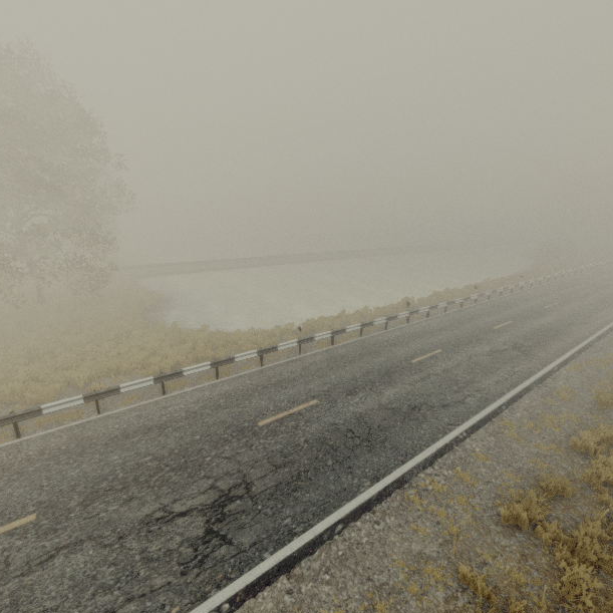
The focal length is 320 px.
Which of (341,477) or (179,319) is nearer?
(341,477)

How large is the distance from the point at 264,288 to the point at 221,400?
2254 centimetres

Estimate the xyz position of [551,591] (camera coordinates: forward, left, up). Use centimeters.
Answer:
(557, -426, -496)

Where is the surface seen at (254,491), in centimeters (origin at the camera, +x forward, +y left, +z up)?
(738, 119, -423)

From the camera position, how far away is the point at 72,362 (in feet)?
47.5

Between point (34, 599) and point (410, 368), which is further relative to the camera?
point (410, 368)

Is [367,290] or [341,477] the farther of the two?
[367,290]

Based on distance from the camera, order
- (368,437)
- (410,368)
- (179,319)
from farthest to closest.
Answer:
(179,319) > (410,368) > (368,437)

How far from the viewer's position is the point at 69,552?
6026mm

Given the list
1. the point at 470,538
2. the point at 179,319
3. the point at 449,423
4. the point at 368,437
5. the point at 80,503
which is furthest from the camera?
the point at 179,319

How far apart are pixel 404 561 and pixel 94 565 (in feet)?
18.6

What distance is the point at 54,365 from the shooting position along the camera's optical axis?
47.4 feet

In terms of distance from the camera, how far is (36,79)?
73.8 feet

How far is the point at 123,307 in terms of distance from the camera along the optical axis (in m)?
23.5

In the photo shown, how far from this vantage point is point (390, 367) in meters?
13.3

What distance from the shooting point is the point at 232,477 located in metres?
7.75

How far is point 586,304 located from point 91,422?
30107 mm

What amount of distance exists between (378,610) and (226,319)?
735 inches

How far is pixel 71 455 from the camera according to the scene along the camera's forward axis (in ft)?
27.9

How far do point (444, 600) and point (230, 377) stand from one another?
9404 millimetres

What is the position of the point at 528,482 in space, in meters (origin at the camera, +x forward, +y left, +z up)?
(7.87, -5.45, -4.32)
